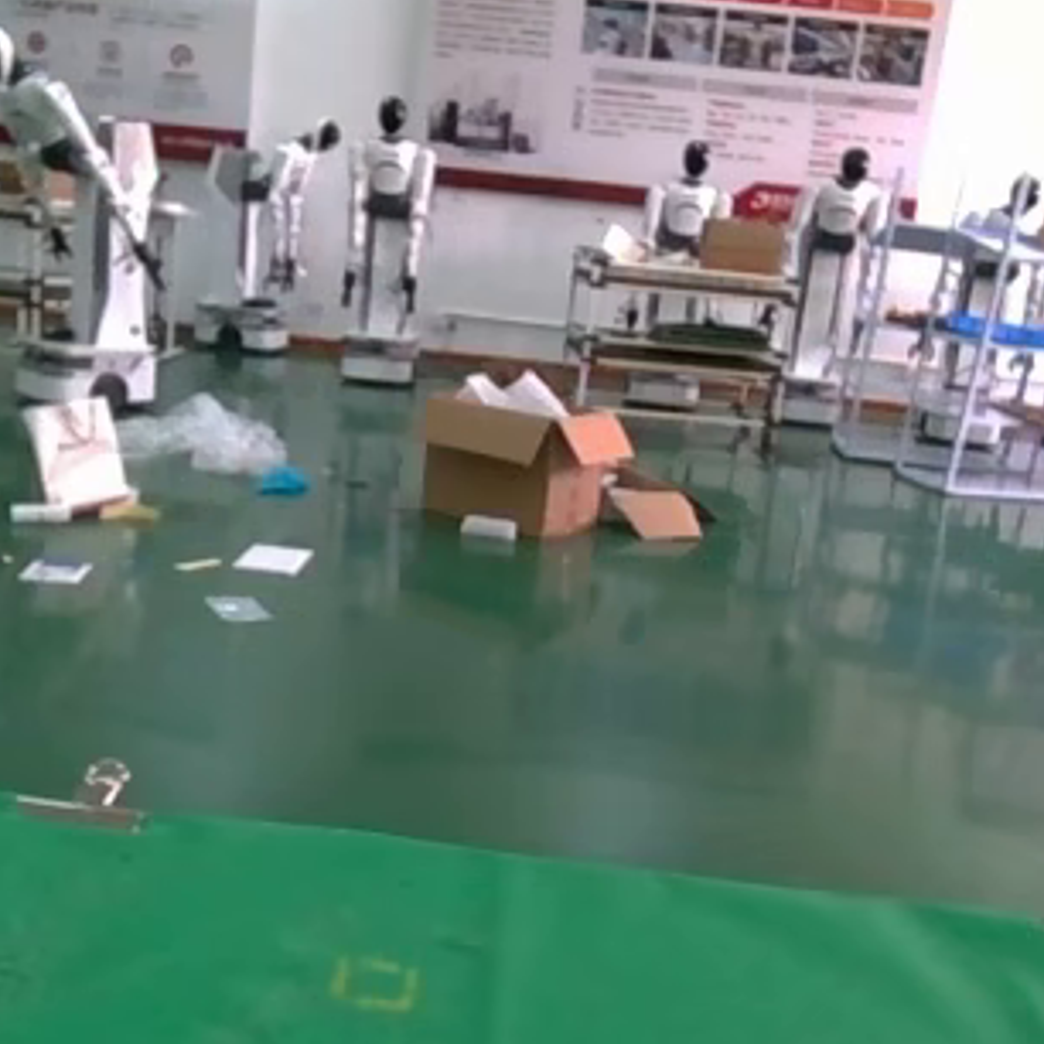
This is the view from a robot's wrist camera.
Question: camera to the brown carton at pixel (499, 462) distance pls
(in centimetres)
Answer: About 419.6 cm

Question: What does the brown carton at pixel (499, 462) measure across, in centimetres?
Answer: About 36.0 cm

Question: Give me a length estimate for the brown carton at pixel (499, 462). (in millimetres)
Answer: About 572 mm

